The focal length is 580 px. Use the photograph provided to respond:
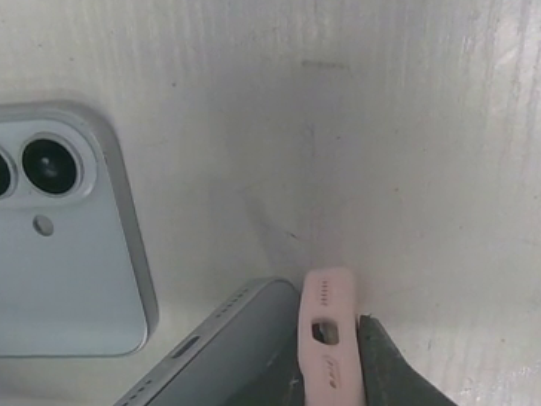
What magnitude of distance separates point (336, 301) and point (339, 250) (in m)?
0.026

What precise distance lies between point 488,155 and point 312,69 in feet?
0.149

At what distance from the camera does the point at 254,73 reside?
13.8 cm

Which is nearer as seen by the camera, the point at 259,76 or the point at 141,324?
the point at 259,76

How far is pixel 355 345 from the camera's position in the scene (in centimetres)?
11.0

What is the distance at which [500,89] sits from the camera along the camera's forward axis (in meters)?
0.128

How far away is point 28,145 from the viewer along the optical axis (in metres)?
0.146

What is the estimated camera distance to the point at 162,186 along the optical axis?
15.2 centimetres

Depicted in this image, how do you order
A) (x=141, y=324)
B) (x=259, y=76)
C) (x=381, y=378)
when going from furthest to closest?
(x=141, y=324) > (x=259, y=76) > (x=381, y=378)

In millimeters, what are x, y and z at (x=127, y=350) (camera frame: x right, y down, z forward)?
(-40, 42, 167)

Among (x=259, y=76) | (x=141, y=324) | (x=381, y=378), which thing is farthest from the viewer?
(x=141, y=324)

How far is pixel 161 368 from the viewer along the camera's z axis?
0.121 meters

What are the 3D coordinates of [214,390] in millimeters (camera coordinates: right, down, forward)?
(-11, 38, 117)

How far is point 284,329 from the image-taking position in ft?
0.465

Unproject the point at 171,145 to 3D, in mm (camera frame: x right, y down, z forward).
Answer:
(-24, -14, 148)

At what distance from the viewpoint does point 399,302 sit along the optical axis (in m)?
0.151

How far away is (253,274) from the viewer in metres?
0.156

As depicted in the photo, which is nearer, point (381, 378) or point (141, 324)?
point (381, 378)

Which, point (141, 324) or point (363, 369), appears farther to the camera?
point (141, 324)

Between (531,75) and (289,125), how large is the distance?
0.056 meters

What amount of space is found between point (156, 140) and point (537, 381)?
121 mm

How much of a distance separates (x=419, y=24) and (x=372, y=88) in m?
0.017
